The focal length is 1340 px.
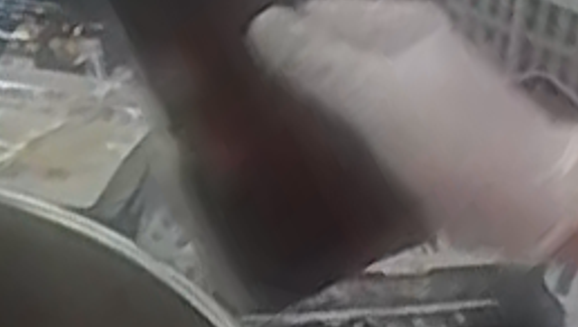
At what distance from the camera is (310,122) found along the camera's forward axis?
1.587 ft

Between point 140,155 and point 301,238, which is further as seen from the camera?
point 140,155

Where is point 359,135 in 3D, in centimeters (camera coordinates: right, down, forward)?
(2.5, -1.0, 48.5)

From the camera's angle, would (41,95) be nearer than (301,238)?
No

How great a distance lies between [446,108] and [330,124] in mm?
43

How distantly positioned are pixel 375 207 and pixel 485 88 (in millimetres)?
60

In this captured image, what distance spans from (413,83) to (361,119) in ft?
0.075

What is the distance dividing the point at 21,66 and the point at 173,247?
183 millimetres

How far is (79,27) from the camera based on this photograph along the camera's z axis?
0.936 m

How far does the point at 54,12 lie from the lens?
37.47 inches

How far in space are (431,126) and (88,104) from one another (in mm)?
449

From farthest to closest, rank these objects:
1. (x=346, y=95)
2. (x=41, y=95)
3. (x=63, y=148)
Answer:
(x=41, y=95) → (x=63, y=148) → (x=346, y=95)

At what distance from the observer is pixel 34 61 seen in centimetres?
92.9

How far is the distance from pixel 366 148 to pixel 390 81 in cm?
2.6

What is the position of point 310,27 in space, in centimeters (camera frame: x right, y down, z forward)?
(0.8, -4.8, 47.7)

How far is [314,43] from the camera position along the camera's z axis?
0.476 m

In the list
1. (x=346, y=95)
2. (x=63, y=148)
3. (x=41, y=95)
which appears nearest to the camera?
(x=346, y=95)

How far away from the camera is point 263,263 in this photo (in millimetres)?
503

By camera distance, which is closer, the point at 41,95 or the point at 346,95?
the point at 346,95

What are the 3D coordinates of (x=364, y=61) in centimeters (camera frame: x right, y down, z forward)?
(2.7, -3.6, 48.1)

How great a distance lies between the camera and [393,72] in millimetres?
483

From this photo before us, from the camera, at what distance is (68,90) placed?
91.3 cm

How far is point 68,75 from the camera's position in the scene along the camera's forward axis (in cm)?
92.2
